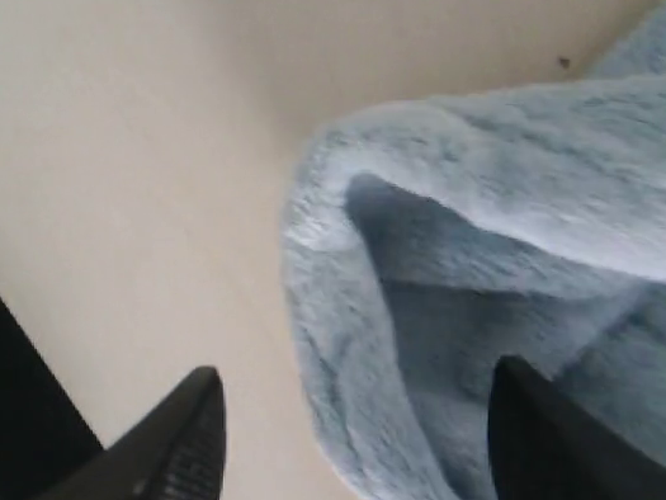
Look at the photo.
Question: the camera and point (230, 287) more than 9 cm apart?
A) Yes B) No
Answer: A) Yes

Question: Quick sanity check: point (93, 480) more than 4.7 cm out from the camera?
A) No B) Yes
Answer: B) Yes

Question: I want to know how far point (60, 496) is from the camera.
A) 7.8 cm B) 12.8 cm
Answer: A) 7.8 cm

